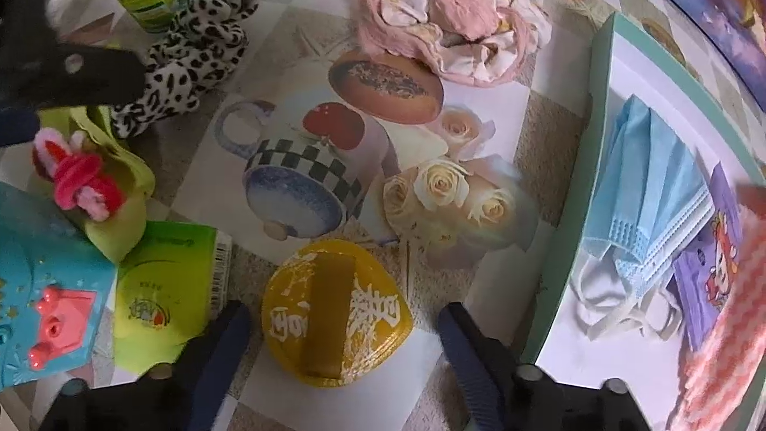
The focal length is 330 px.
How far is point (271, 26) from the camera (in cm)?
14.8
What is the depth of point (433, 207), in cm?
12.6
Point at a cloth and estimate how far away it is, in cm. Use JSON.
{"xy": [474, 33], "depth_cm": 10.8}
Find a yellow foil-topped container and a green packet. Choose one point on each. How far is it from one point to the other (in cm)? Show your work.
Yellow foil-topped container: pixel (378, 322), depth ≈ 10.4 cm
Green packet: pixel (172, 281), depth ≈ 10.6 cm
Offset in the image plane ≈ 7.4 cm
Depth offset = 10.6 − 10.4 = 0.2 cm
Distance = √(offset in the image plane² + depth offset²) = √(7.4² + 0.2²) = 7.4 cm
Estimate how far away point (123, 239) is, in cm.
10.4
